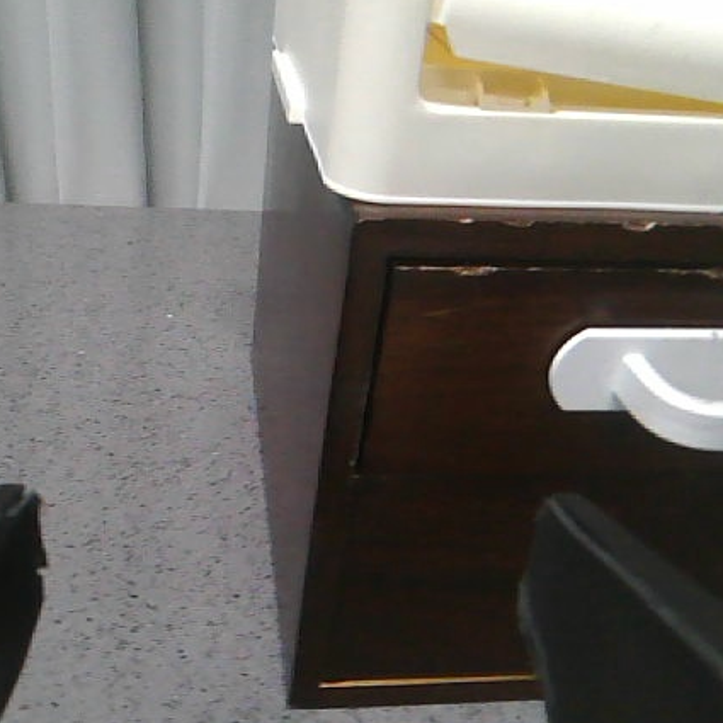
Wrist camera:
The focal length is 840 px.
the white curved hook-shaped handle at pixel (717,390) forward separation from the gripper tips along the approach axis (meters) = 0.144
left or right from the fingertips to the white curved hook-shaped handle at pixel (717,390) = right
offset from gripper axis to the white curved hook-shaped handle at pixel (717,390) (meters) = right by 0.138 / down by 0.047
